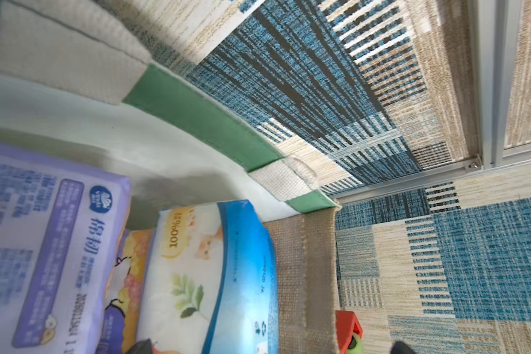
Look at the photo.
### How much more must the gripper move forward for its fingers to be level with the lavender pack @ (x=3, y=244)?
About 3.0 cm, forward only.

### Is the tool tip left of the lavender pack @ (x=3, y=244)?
no

